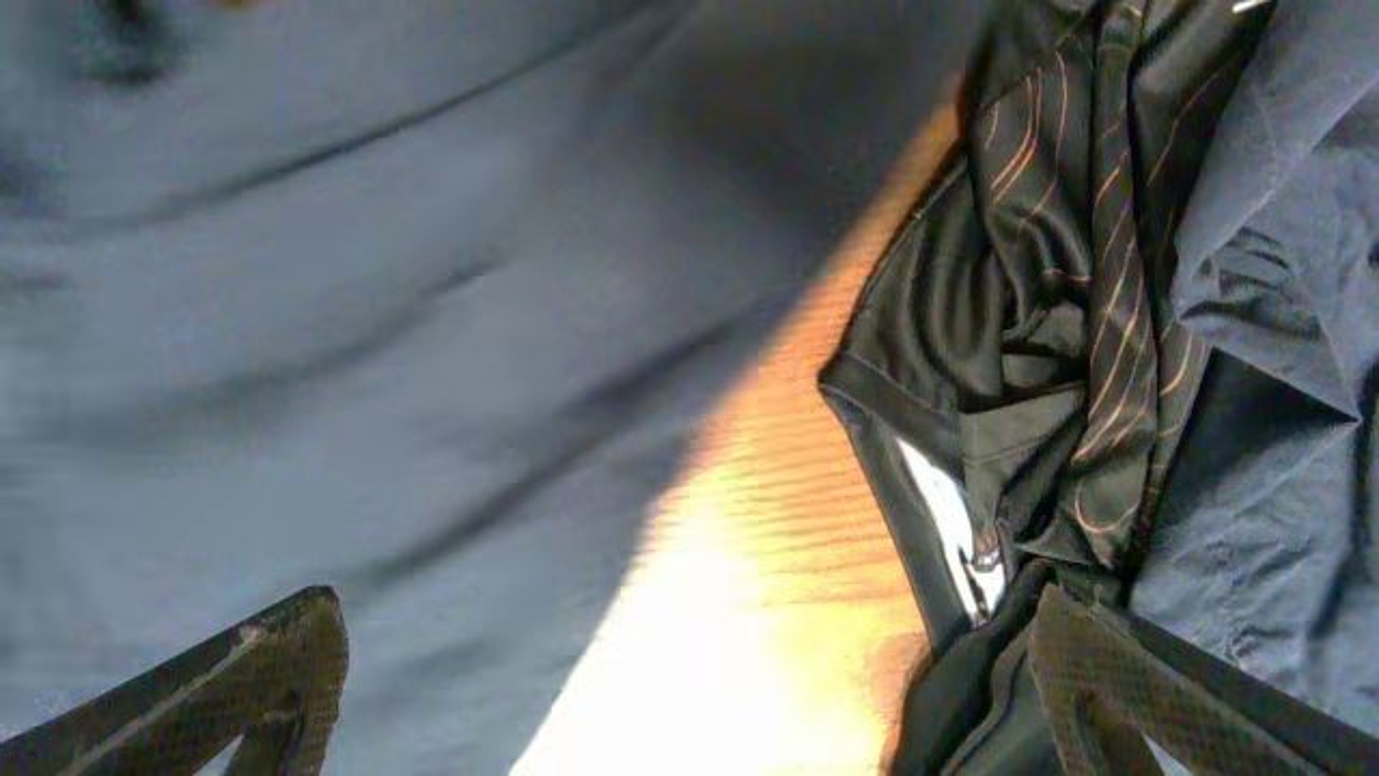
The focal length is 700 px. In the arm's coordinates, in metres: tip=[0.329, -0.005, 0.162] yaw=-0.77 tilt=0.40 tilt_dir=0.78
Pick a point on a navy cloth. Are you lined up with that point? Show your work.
Navy cloth: pixel (419, 238)
Where the gripper would land: (679, 462)
Error right in the picture ≈ -0.098 m
Error up in the picture ≈ 0.084 m
Picture right, in the arm's axes = (cos(yaw), sin(yaw)) = (cos(-0.77), sin(-0.77)) = (0.718, -0.696)
Picture up, in the arm's axes = (-sin(yaw), cos(yaw)) = (0.696, 0.718)
Move = error right × picture right + error up × picture up = -0.098 × (0.718, -0.696) + 0.084 × (0.696, 0.718) = (-0.012, 0.129) m
Target = tip + move = (0.329, -0.005) + (-0.012, 0.129) = (0.317, 0.124) m
Length of the move = √((-0.012)² + 0.129²) = 0.130 m
Lined up (within 0.02 m)? 0.130 ≥ 0.02, so no
